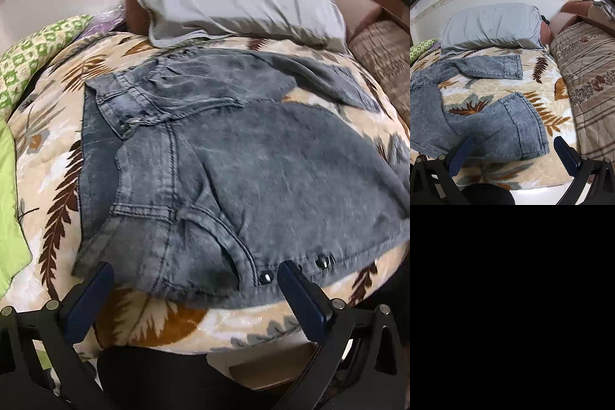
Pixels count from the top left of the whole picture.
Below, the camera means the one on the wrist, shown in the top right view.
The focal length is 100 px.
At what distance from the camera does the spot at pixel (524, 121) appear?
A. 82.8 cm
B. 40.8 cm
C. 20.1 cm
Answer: C
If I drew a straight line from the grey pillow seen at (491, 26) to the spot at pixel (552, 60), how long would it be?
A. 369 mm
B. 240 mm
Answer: A
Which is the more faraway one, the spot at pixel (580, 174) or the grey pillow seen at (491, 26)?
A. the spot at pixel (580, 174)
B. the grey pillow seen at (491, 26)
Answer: B
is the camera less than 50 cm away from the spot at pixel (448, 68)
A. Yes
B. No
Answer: A
